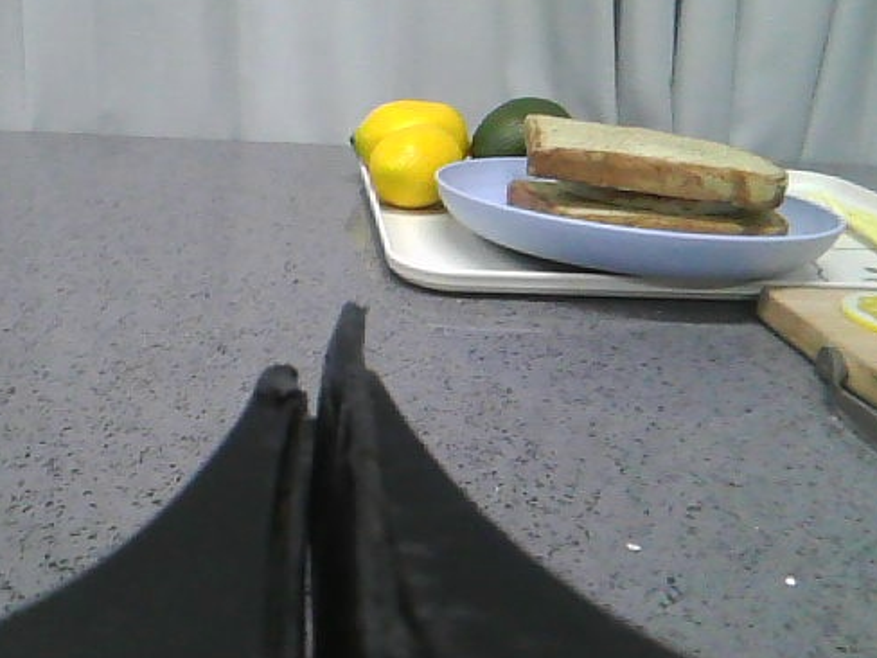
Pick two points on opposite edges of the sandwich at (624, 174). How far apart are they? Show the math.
Actual size ≈ 13.8 cm
Edges: (526, 162), (785, 196)
Apparent size = √((785 - 526)² + (196 - 162)²) = 261 px
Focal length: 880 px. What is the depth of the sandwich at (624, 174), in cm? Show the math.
Depth = focal length × actual size / apparent size = 880 × 13.8 / 261 = 46.5 cm
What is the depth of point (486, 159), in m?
0.60
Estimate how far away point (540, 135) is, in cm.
51.1
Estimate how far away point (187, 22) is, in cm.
75.1
